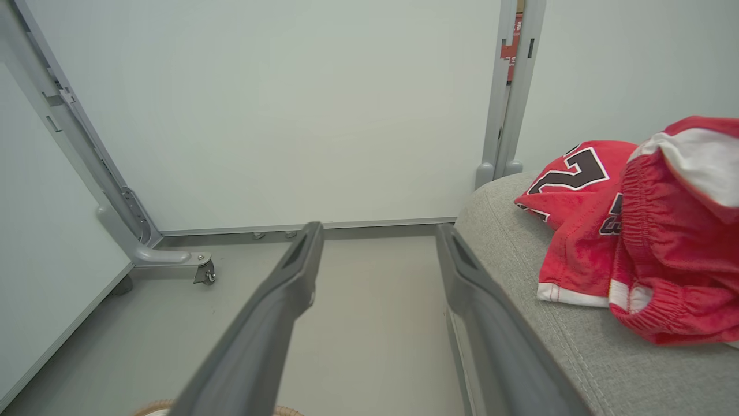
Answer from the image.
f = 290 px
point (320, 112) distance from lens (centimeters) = 64
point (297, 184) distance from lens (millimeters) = 745
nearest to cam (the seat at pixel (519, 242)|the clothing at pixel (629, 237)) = clothing
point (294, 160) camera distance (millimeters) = 710
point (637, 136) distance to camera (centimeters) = 64
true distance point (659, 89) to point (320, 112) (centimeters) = 74
